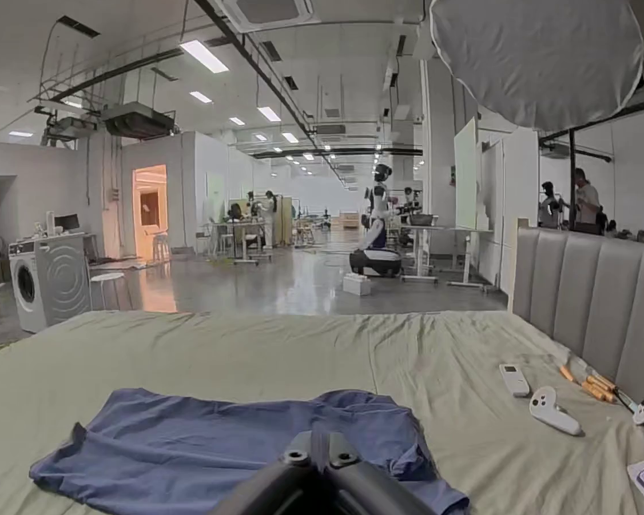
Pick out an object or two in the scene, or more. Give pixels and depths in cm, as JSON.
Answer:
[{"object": "shirt", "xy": [224, 446], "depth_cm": 47.0}, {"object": "white controller", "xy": [553, 410], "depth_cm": 47.3}]

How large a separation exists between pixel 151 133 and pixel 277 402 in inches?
319.86

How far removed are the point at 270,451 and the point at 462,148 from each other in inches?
184.97

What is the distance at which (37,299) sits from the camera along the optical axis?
204.2 centimetres

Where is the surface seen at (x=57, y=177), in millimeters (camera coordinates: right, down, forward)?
(-6128, -2079, 5836)

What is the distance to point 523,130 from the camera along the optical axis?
2558 millimetres

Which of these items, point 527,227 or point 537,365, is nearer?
point 537,365

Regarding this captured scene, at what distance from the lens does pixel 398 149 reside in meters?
7.185

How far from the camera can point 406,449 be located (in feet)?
1.424

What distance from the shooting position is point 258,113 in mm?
7612

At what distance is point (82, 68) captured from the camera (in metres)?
5.540

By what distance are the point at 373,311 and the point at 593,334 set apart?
2.238 meters

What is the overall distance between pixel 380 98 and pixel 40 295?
7.876m

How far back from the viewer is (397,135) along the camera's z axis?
7.372 metres

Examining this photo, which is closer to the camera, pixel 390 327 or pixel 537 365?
pixel 537 365

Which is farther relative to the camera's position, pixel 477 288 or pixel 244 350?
pixel 477 288

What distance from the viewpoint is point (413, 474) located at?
14.98 inches

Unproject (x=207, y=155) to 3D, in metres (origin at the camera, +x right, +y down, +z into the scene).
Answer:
(-2.736, -2.516, 7.331)
